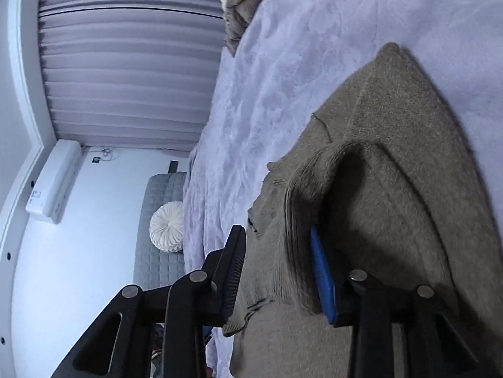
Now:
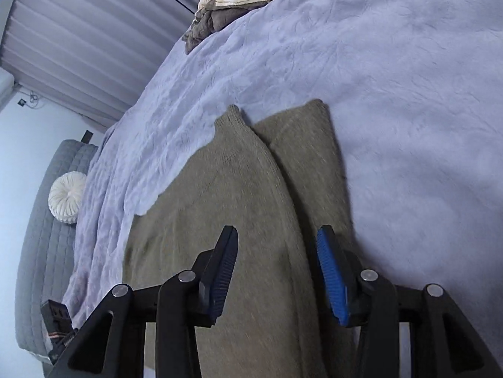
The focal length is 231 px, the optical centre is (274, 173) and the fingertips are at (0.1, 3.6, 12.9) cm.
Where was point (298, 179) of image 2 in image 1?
[406, 168]
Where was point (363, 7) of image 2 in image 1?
out of view
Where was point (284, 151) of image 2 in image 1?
[372, 131]
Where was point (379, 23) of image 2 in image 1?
out of view
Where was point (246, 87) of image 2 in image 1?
[299, 64]
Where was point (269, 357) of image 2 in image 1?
out of view
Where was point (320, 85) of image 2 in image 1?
[383, 25]
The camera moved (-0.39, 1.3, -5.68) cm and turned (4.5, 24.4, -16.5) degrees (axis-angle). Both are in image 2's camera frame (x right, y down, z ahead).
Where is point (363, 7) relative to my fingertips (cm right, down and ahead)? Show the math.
Match in image 1: out of view, so can't triangulate
Depth by eye ~ 18.3 cm
Right of the camera ~ 9.3 cm
Down from the camera ~ -17.4 cm
From the fingertips = (right, down, depth) - fingertips = (9.3, -17.4, 18.3) - (0.1, 3.6, 12.9) = (9.2, -21.0, 5.4) cm
Would closing now pinch that exact spot? no
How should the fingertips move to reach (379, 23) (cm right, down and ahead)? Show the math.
Match in image 1: out of view, so can't triangulate
Depth by eye ~ 16.5 cm
Right of the camera ~ 9.7 cm
Down from the camera ~ -13.9 cm
From the fingertips = (right, down, depth) - fingertips = (9.7, -13.9, 16.5) - (0.1, 3.6, 12.9) = (9.6, -17.5, 3.6) cm
Would closing now pinch that exact spot? no
